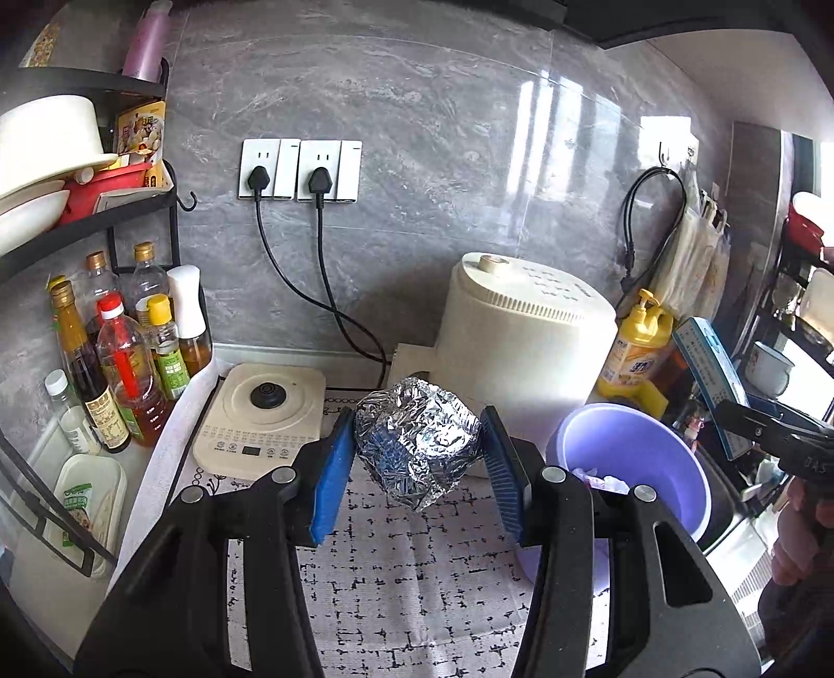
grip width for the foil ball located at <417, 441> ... 41mm
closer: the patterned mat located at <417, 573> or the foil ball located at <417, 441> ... the foil ball
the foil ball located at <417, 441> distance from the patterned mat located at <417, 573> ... 279mm
